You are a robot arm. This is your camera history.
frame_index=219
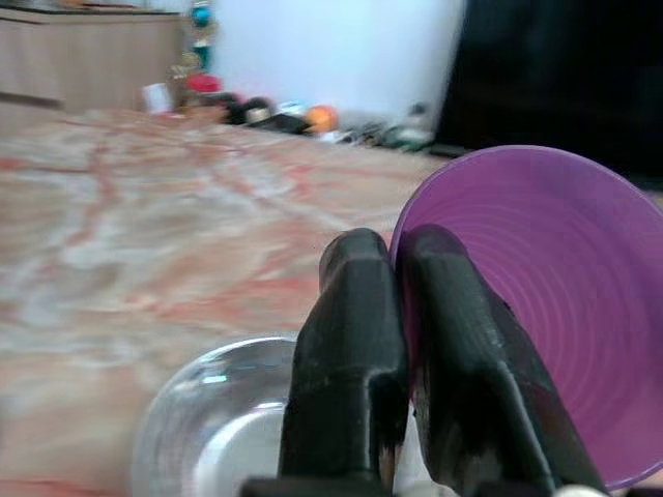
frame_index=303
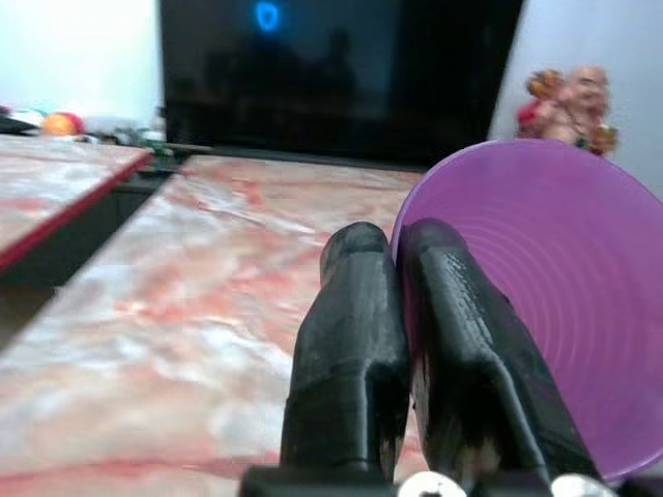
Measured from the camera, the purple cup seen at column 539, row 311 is 12.0 centimeters away.
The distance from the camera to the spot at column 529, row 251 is 12.0 centimeters.
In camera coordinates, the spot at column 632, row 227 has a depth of 10.7 centimeters.
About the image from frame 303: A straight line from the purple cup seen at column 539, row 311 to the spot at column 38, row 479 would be 27.8 centimeters long.
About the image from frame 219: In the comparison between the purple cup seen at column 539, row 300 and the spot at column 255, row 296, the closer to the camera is the purple cup seen at column 539, row 300.
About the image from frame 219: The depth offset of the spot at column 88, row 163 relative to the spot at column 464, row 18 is -41.1 centimeters.
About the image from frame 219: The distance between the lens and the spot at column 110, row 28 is 91.5 centimeters.
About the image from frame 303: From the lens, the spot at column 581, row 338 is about 11.3 centimeters away.
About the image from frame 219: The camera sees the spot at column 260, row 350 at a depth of 25.8 centimeters.
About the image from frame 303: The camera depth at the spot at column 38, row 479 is 23.4 centimeters.
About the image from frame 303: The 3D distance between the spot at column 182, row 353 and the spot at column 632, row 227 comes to 32.1 centimeters.
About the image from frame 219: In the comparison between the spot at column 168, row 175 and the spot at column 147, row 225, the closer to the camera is the spot at column 147, row 225.
